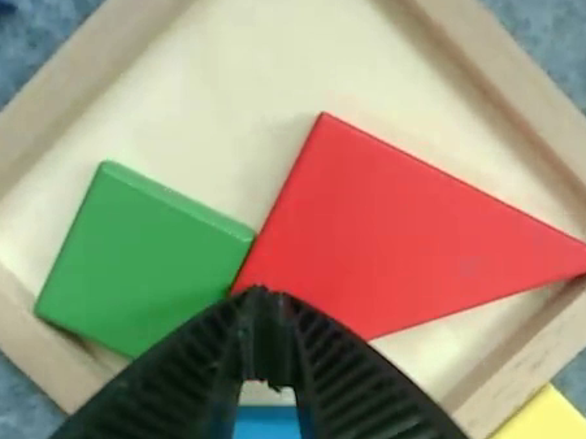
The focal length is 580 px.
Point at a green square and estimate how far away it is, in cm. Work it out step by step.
Position in the image: (144, 278)
Opposite edges: (107, 347), (180, 193)
Apparent span = √((180 − 107)² + (347 − 193)²) = 170 px
Physical span ≈ 3.6 cm
Depth = focal length × physical span ÷ apparent span = 580 × 3.6 ÷ 170 = 12.3 cm
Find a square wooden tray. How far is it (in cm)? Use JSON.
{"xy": [113, 52], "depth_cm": 11.9}
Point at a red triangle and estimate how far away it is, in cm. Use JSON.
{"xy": [398, 239], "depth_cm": 12.2}
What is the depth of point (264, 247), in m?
0.123
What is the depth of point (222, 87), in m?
0.125
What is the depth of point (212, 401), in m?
0.090
